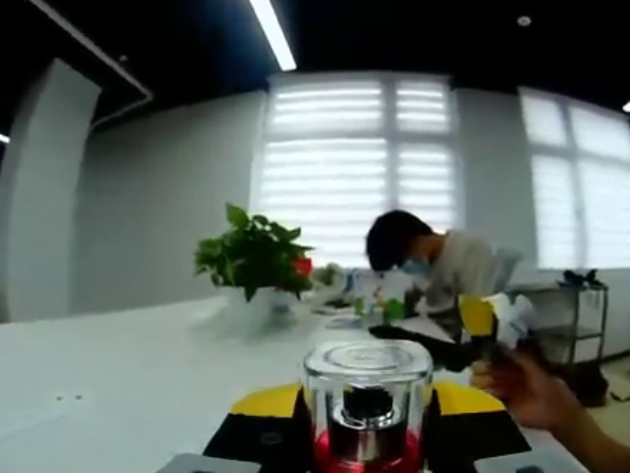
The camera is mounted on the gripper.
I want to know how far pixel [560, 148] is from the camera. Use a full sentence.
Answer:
The distance between the lens and pixel [560, 148] is 2051 mm.
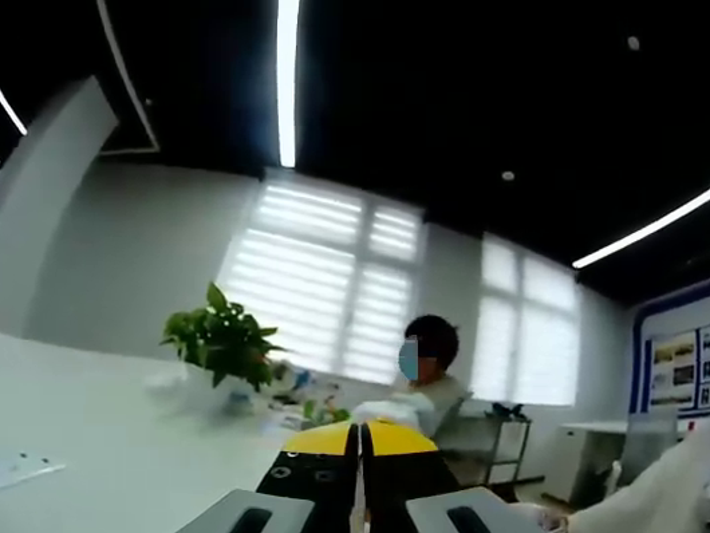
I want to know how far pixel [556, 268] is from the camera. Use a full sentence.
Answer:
The distance between the lens and pixel [556, 268] is 3006 mm.
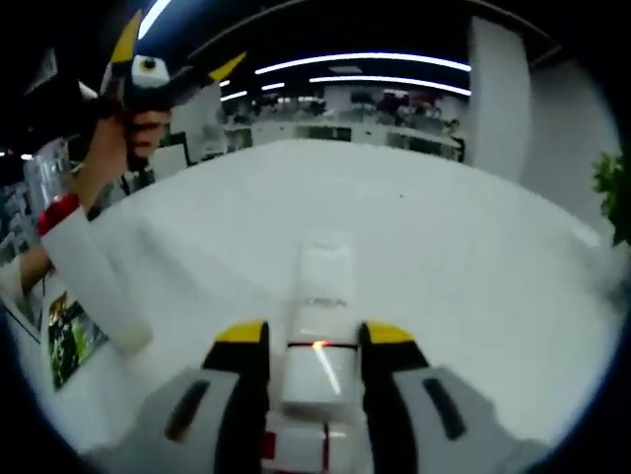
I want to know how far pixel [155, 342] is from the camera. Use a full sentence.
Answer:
The distance between the lens and pixel [155, 342] is 112 mm.
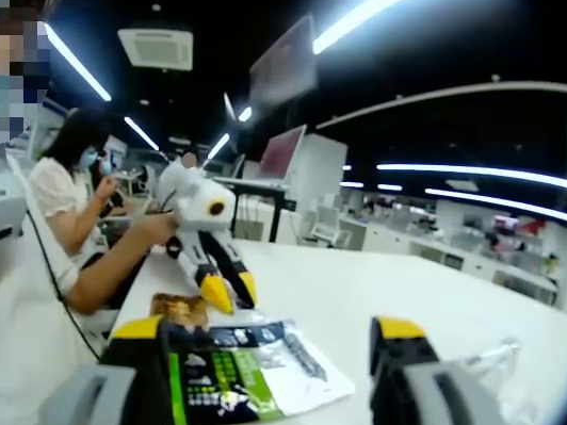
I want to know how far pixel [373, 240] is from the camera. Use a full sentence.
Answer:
The distance between the lens and pixel [373, 240] is 2797 mm.
